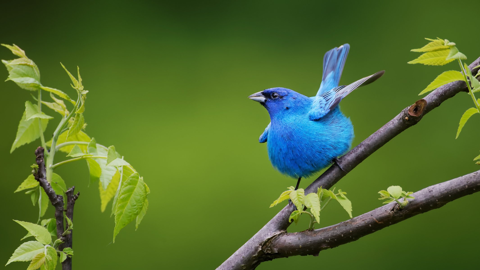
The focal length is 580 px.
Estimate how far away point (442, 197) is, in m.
0.31
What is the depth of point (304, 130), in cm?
42.0
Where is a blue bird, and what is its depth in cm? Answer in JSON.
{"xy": [310, 120], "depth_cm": 42.7}
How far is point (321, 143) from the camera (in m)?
0.41
